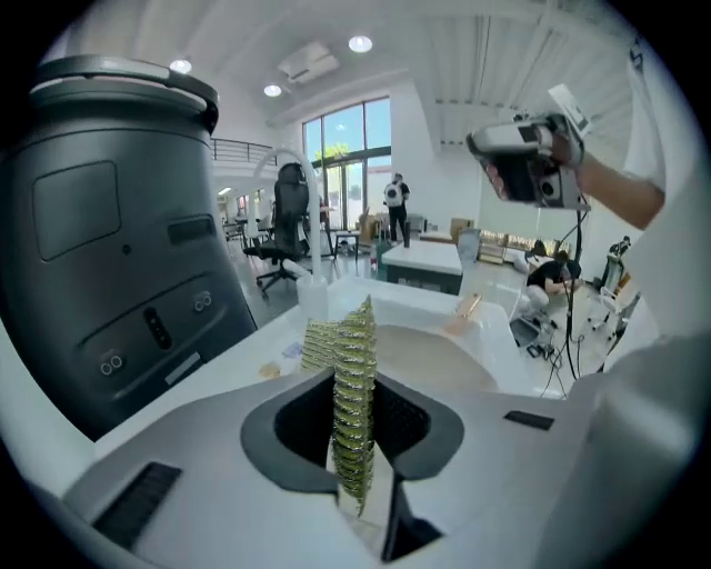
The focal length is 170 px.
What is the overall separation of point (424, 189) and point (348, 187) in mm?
2253

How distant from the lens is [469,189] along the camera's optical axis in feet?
10.38

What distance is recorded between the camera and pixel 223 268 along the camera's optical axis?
1.165 feet

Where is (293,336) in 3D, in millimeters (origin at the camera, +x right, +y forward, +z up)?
(-108, 300, -97)

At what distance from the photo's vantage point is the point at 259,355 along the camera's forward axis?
0.820 feet

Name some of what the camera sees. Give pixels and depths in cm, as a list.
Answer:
- scrubber (353, 383): 8.2 cm

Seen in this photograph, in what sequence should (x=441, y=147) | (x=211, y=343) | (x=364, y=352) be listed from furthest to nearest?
(x=441, y=147), (x=211, y=343), (x=364, y=352)

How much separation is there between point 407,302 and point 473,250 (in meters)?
4.08

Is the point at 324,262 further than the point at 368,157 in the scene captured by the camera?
No

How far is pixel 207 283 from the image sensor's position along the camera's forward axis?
0.30m

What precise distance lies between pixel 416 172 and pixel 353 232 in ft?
9.07

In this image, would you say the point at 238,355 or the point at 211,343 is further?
the point at 211,343

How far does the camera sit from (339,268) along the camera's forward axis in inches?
93.57

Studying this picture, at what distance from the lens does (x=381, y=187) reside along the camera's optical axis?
166.30 inches

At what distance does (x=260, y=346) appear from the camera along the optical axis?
0.27 meters

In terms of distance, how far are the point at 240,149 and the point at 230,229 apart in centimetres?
308.2

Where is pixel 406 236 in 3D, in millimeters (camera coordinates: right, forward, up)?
(377, 1092, 334)

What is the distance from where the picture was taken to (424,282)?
0.82m
